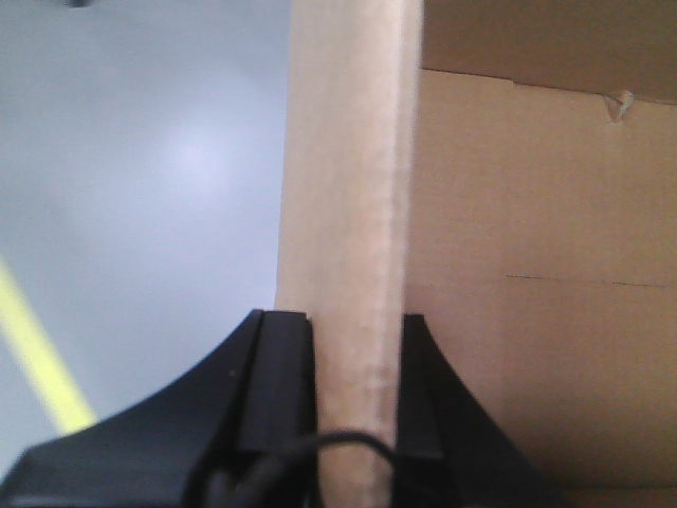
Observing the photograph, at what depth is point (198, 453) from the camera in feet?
0.20

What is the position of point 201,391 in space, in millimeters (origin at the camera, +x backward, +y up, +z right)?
(-77, -24, -19)

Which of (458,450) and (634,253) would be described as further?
(634,253)

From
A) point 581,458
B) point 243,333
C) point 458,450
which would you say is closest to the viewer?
point 458,450

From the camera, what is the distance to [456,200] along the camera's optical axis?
33.3 cm

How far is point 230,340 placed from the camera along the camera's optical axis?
0.10 meters

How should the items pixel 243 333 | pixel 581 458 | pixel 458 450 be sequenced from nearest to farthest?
pixel 458 450, pixel 243 333, pixel 581 458

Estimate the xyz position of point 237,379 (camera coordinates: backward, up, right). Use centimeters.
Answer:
(-8.2, -2.3, -1.4)

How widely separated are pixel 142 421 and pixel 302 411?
0.03 meters

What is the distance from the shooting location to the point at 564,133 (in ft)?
1.16

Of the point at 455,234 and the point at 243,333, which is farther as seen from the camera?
the point at 455,234

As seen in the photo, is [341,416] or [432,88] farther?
[432,88]

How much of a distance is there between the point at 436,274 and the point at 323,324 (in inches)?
9.33

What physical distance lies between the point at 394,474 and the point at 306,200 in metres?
0.08

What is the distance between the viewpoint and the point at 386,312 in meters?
0.08

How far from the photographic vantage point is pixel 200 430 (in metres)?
0.07

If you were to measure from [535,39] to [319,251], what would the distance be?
245mm

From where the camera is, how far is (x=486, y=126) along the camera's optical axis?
0.34m

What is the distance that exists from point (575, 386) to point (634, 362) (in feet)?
0.15

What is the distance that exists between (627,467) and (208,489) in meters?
0.35

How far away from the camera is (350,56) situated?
0.340 ft

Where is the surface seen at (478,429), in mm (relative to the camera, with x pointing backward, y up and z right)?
(-77, -29, 22)

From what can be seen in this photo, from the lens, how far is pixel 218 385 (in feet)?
0.26
